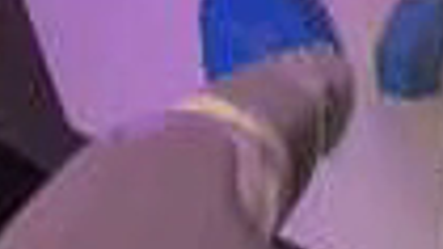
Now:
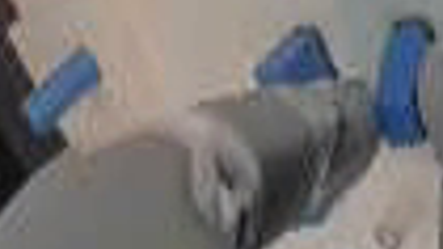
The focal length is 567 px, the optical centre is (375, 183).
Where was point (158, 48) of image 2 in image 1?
out of view
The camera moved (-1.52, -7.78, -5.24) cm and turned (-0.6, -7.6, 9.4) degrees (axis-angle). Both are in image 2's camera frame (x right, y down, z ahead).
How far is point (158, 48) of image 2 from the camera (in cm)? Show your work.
Match in image 1: out of view, so can't triangulate
Depth by eye ≈ 20.8 cm
